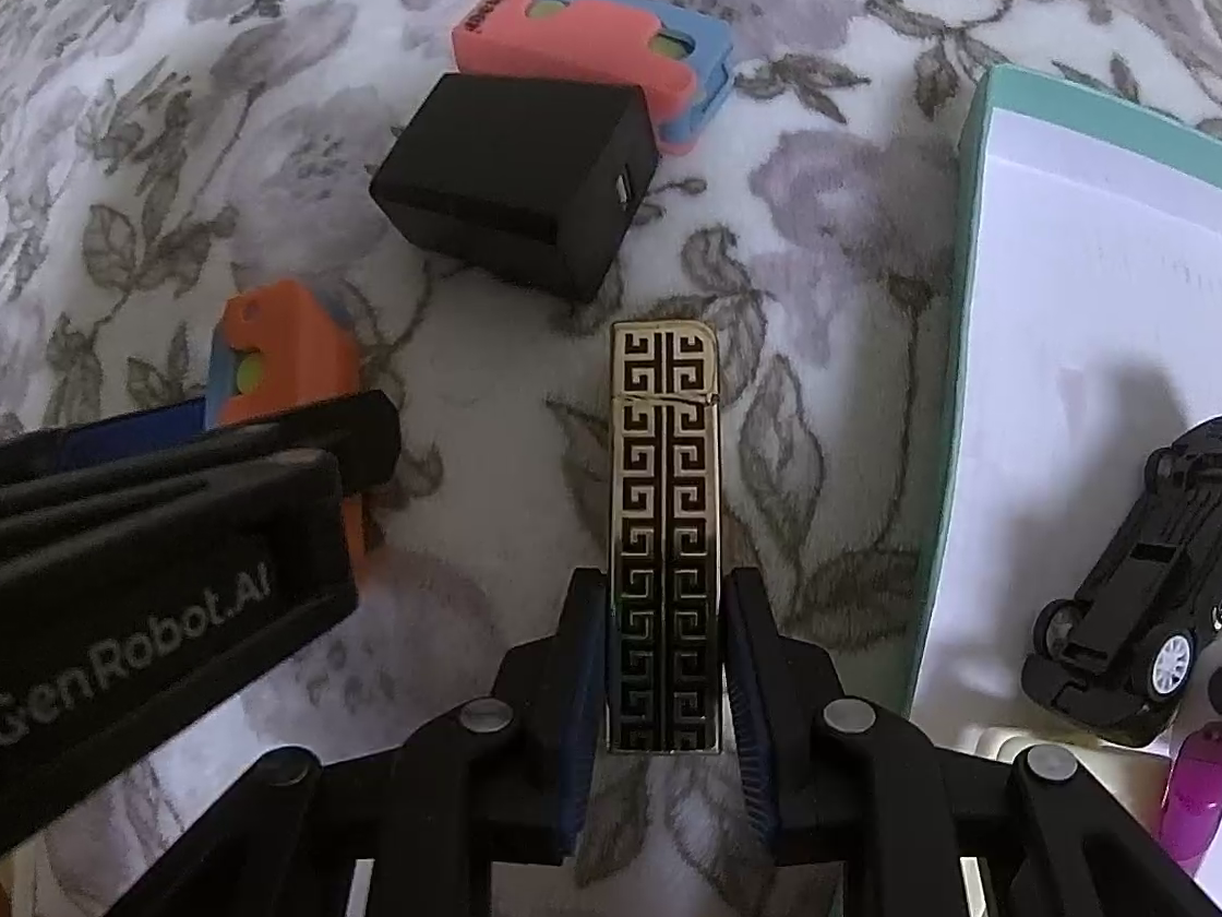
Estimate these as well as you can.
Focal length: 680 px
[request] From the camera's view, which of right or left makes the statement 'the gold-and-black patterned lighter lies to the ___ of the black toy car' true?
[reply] left
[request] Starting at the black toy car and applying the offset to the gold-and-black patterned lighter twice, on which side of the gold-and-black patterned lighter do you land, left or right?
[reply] left
